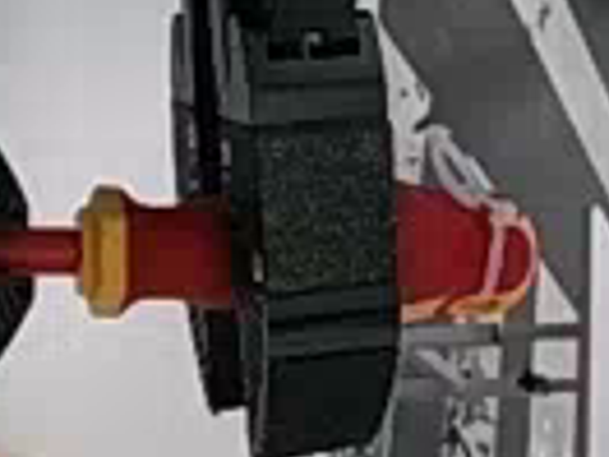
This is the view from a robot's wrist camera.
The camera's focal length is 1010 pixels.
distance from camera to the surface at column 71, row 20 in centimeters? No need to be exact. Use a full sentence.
From where the picture was taken, the surface at column 71, row 20 is about 47 centimetres away.
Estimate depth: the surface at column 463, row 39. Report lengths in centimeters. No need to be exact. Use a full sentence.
The distance between the lens and the surface at column 463, row 39 is 328 centimetres.
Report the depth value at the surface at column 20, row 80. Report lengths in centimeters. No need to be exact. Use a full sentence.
The estimated depth of the surface at column 20, row 80 from the camera is 44 centimetres.
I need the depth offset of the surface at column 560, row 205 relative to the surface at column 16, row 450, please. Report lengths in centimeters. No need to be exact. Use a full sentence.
The distance from the camera to the surface at column 560, row 205 exceeds that to the surface at column 16, row 450 by 367 centimetres.
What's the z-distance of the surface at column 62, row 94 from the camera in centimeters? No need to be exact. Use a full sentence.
The distance from the camera to the surface at column 62, row 94 is 46 centimetres.
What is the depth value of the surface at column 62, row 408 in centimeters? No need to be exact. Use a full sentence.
The z-distance from the camera to the surface at column 62, row 408 is 43 centimetres.
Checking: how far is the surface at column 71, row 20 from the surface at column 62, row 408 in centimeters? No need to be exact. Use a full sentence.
In the real scene, the surface at column 71, row 20 and the surface at column 62, row 408 are separated by 18 centimetres, point to point.
